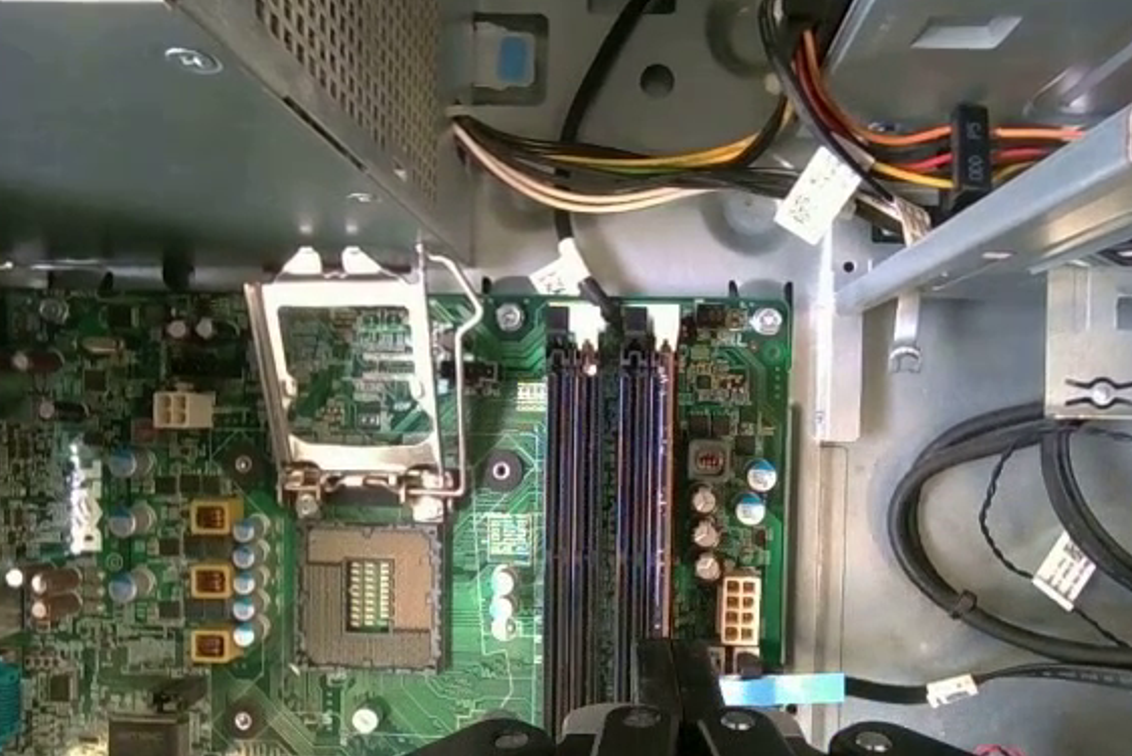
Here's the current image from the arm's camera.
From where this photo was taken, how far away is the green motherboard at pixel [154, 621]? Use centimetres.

23.2

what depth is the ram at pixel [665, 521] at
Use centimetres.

21.4

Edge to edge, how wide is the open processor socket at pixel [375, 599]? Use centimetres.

4.0

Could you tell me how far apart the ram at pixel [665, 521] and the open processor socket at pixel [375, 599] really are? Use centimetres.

8.7

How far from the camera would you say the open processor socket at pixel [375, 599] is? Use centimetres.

22.9

